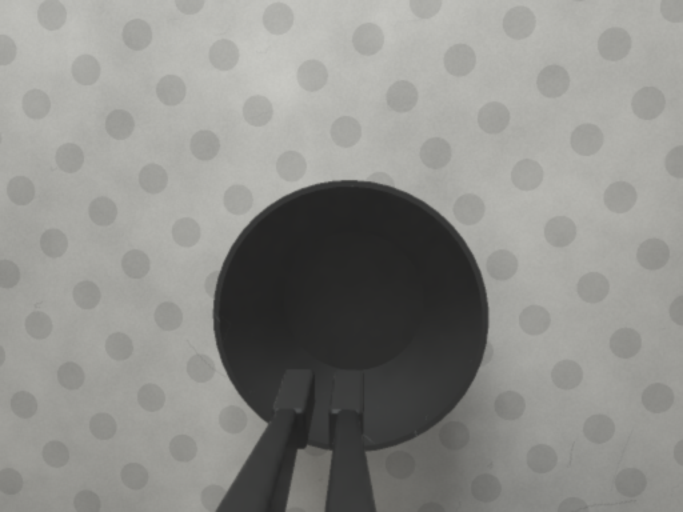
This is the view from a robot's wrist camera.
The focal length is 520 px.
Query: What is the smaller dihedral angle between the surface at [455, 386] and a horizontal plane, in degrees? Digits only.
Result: 75
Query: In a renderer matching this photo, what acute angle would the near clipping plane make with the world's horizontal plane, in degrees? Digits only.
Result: 7
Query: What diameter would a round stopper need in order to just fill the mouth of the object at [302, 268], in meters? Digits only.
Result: 0.084
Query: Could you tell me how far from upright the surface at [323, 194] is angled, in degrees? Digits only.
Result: 18
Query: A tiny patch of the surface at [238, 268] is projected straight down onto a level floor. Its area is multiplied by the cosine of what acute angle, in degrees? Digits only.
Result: 73
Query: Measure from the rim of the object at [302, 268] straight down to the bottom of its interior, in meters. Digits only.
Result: 0.031
